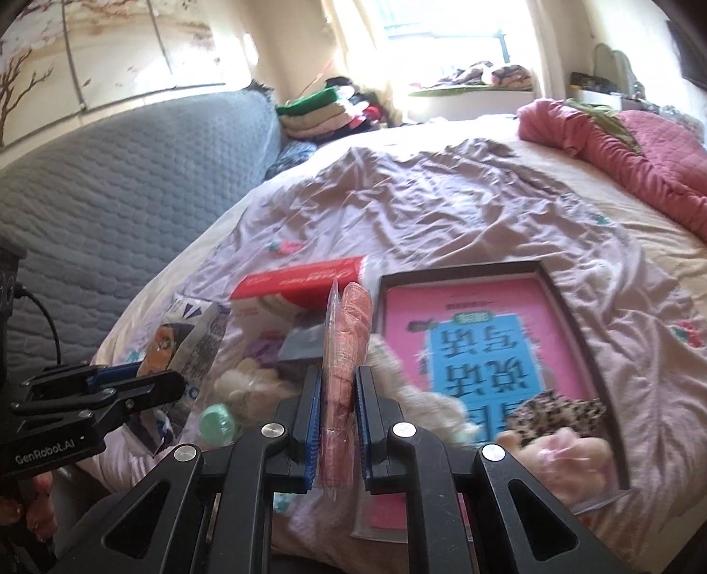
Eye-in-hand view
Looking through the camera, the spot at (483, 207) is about 530 mm away.
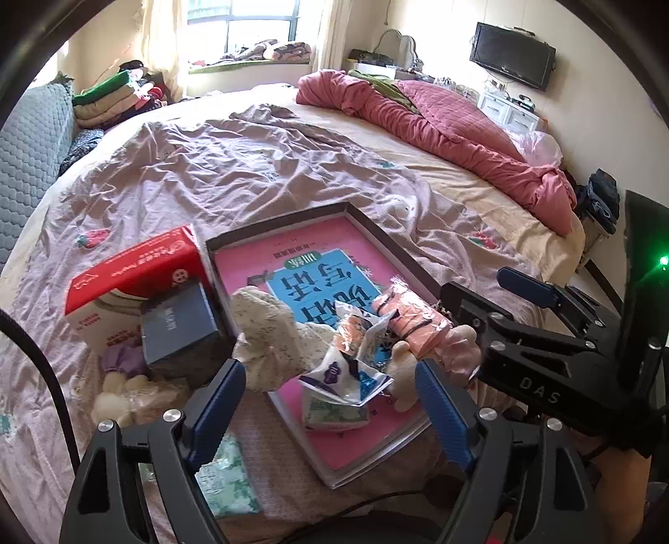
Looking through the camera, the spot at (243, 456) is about 183 mm away.
